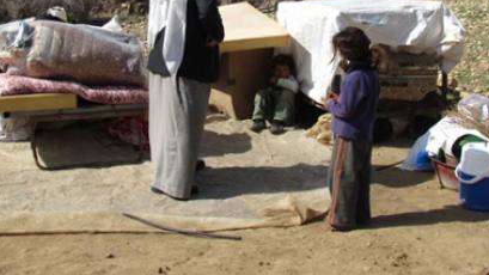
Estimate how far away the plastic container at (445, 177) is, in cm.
598.0
